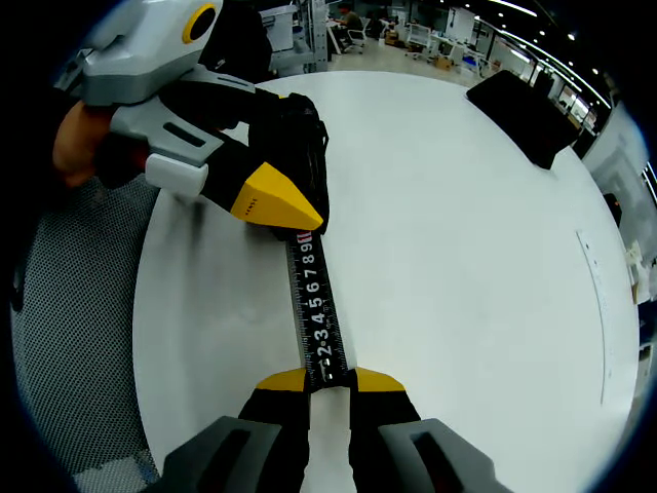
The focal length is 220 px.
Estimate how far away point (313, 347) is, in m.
0.11
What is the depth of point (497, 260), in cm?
15.2
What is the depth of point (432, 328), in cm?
13.6
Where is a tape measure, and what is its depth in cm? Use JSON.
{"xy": [315, 317], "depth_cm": 11.9}
